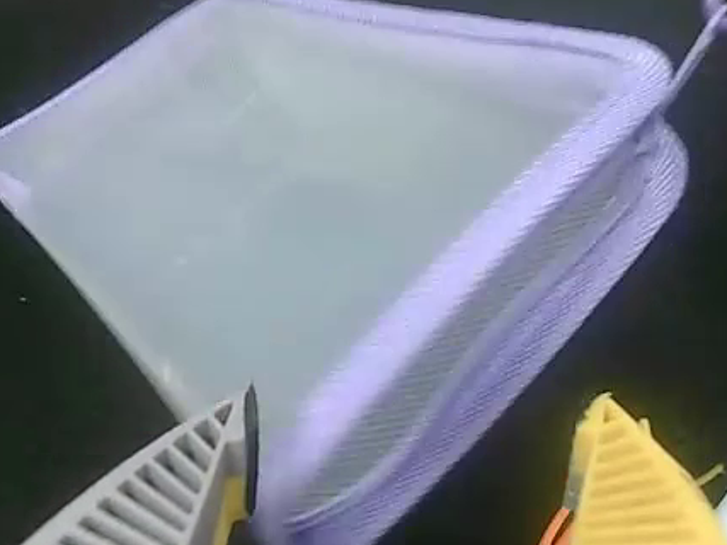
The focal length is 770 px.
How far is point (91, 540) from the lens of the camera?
8.7 centimetres

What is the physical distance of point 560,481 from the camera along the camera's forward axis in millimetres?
230

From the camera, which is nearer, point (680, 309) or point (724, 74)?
point (680, 309)

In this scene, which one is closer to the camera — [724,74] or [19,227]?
[19,227]

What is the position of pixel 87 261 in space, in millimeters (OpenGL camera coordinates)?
(-95, 4, -264)

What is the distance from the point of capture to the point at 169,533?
0.090 metres

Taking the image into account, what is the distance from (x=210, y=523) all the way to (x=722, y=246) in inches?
10.57

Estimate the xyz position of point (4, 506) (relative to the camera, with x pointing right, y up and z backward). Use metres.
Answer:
(-0.096, -0.063, -0.204)

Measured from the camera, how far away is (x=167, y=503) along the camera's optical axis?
0.311 feet

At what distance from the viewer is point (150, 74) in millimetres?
338

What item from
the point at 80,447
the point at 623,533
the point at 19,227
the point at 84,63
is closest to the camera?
the point at 623,533

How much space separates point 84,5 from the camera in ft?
1.259

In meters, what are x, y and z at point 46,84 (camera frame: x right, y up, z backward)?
(-0.139, 0.082, -0.336)

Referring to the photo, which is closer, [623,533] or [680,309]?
[623,533]

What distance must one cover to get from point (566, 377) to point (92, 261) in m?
0.165

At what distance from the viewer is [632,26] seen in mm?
394

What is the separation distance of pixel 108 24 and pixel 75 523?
1.097ft

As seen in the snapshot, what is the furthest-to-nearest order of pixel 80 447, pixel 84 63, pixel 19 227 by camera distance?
pixel 84 63 → pixel 19 227 → pixel 80 447

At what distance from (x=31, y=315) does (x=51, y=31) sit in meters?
0.177

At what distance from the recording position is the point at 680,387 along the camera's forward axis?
0.259 meters

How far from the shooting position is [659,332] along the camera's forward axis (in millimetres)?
275

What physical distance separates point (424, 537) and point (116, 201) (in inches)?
6.43

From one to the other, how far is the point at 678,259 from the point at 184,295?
18.6 centimetres
